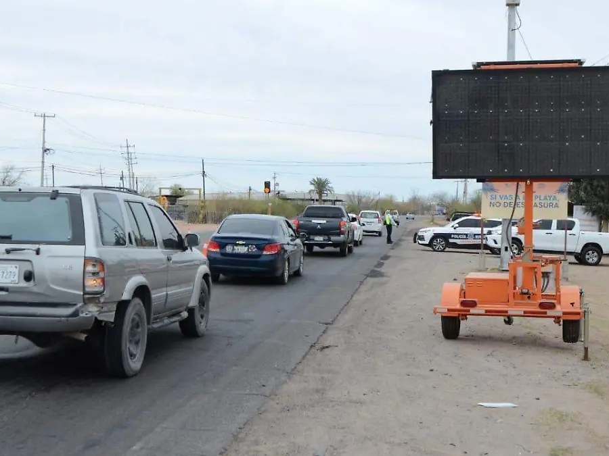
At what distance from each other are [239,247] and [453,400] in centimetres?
1025

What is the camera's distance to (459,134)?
9650mm

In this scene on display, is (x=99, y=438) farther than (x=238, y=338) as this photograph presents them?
No

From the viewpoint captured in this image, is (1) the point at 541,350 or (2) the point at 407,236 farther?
(2) the point at 407,236

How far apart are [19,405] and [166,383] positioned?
1.49 m

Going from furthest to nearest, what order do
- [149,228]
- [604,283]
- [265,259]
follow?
[604,283] → [265,259] → [149,228]

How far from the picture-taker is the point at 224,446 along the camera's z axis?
214 inches

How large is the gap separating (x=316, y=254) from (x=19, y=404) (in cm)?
2342

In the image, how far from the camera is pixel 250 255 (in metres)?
16.8

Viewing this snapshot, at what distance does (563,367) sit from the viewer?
8.89 metres

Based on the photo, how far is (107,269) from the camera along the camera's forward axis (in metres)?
6.78

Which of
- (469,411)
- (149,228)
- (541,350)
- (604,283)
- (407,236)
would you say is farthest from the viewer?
(407,236)

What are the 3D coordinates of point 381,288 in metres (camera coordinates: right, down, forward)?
(1.80, 1.42, 17.81)

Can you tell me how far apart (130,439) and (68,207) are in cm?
240

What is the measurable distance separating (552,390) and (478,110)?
146 inches

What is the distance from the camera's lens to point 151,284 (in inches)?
312

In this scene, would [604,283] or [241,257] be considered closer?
[241,257]

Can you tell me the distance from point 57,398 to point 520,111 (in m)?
6.42

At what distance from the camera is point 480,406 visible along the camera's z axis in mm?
6832

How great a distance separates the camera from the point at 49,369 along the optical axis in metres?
7.71

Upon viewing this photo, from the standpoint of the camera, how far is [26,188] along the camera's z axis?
7158 mm

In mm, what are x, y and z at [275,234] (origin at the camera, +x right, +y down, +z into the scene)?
(-664, 156, 17395)

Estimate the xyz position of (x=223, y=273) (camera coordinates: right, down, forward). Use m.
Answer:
(-1.83, 1.03, 17.04)
